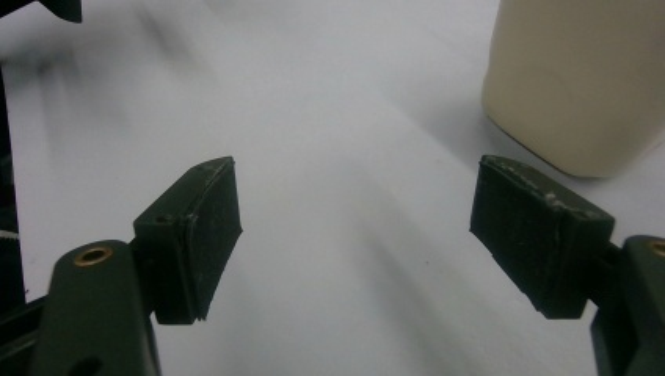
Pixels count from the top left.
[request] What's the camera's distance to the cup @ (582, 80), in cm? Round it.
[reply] About 13 cm.
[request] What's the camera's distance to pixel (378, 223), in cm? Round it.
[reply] About 18 cm.
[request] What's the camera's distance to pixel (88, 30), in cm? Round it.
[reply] About 36 cm.
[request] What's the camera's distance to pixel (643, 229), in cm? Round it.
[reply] About 15 cm.
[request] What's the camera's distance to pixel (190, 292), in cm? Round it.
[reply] About 7 cm.
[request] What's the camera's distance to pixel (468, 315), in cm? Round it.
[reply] About 15 cm.
